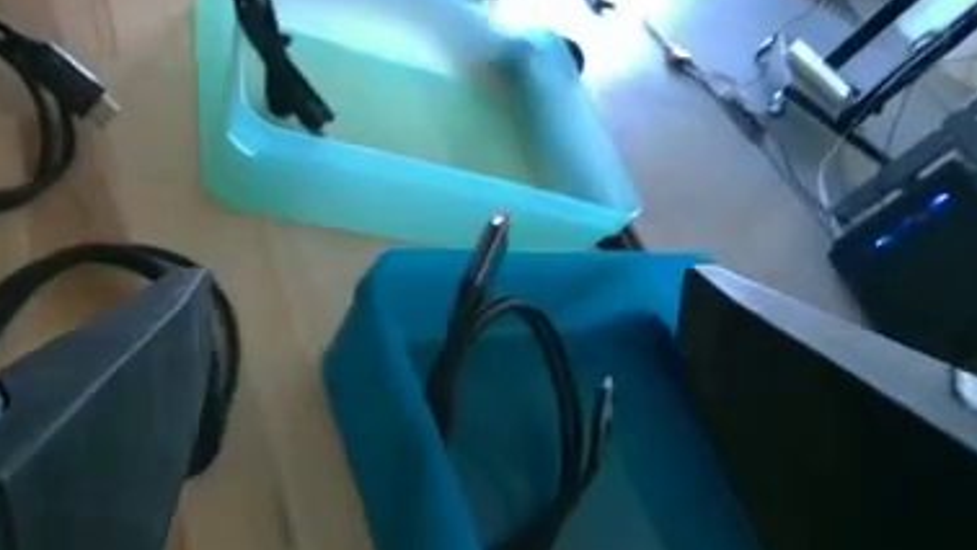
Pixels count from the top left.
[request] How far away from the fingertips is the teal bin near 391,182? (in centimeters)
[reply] approx 32.4 centimeters
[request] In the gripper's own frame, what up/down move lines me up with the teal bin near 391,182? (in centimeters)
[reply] 10.9 centimeters down
